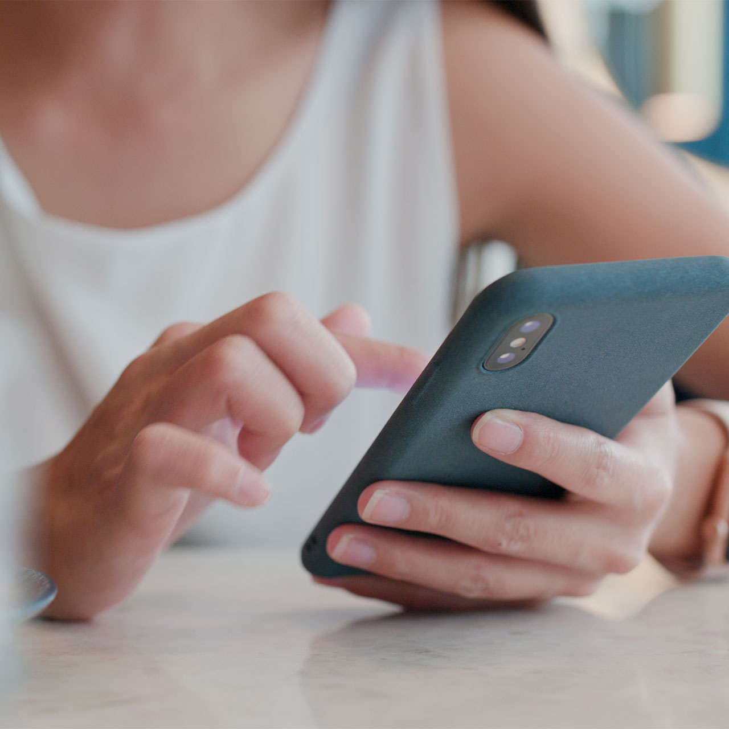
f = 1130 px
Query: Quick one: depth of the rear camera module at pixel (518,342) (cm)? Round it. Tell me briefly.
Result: The rear camera module at pixel (518,342) sits about 28cm away.
